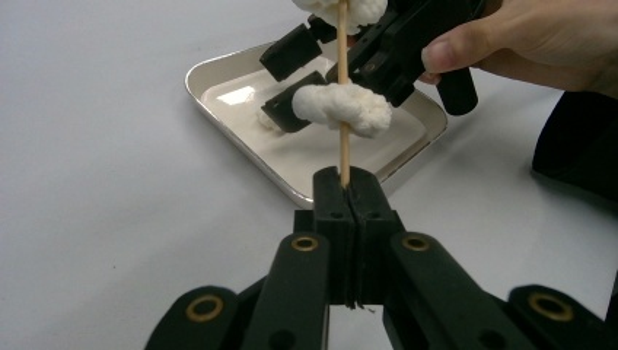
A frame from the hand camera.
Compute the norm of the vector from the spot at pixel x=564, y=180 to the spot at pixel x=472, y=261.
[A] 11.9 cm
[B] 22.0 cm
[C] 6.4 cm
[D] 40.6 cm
A
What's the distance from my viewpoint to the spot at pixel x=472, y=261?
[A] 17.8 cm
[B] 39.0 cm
A
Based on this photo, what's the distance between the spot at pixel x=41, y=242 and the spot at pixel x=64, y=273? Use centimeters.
2.1 cm
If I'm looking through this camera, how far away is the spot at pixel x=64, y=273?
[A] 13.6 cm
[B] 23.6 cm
A
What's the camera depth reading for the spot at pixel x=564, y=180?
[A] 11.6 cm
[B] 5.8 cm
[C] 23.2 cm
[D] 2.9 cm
C
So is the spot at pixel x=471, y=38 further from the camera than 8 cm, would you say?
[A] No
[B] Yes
B
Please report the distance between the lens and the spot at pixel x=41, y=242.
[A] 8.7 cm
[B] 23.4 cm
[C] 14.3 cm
C
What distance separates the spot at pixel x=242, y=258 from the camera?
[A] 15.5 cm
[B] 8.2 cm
A
